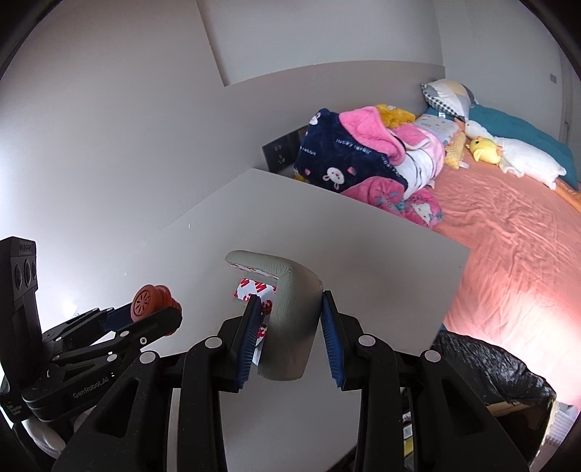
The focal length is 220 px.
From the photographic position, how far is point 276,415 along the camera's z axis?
16.4 cm

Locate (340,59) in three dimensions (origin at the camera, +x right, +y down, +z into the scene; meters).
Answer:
(0.166, -0.626, 0.546)

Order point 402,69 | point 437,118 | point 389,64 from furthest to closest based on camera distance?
point 437,118
point 402,69
point 389,64

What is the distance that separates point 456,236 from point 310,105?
1.975 ft

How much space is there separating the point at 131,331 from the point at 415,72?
5.610 feet

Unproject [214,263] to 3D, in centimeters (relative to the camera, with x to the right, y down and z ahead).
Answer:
(-11.7, 2.8, 32.4)

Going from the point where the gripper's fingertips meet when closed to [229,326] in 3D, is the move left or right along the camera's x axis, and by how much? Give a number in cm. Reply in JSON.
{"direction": "left", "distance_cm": 2.8}

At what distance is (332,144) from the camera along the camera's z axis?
0.479 metres

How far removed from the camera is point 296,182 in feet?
1.405

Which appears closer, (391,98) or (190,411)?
(190,411)

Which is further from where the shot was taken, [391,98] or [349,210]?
[391,98]

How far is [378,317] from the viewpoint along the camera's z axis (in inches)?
8.38

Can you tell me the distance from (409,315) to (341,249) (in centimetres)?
12.3

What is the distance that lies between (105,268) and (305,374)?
0.453 meters

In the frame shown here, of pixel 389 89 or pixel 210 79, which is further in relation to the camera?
pixel 389 89

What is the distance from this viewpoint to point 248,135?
1.583 feet

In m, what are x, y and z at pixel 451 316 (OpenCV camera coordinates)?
(0.571, 0.254, 0.615)

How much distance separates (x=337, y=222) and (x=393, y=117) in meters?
0.465

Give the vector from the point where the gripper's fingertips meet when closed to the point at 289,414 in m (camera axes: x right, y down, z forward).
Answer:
(-0.002, 0.121, 0.034)

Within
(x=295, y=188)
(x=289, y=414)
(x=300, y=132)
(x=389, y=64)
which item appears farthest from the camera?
(x=389, y=64)

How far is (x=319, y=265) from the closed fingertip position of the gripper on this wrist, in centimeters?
15.3

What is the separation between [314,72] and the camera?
511mm

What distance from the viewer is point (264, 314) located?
0.115 m

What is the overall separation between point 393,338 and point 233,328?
0.174 m

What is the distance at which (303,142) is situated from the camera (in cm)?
54.0

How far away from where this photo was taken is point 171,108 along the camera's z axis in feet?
1.077

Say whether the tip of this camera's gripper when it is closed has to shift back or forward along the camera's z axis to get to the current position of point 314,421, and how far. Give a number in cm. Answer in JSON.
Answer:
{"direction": "forward", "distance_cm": 2.5}
